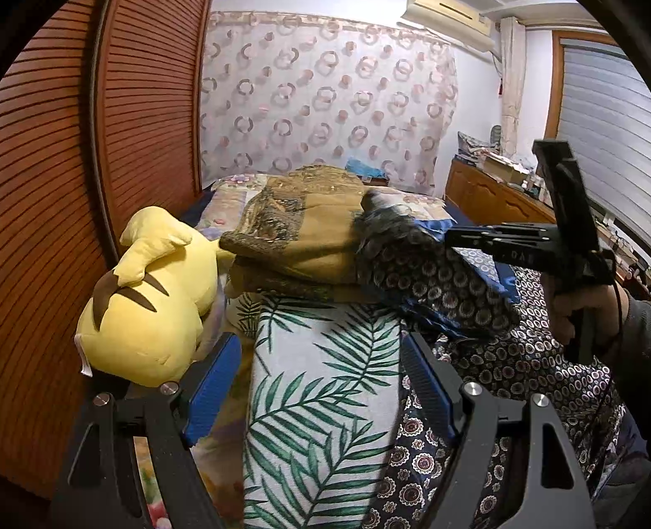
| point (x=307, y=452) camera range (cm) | 13.5 |
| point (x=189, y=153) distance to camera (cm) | 95.5 |
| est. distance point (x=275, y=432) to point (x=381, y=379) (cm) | 9.3 |
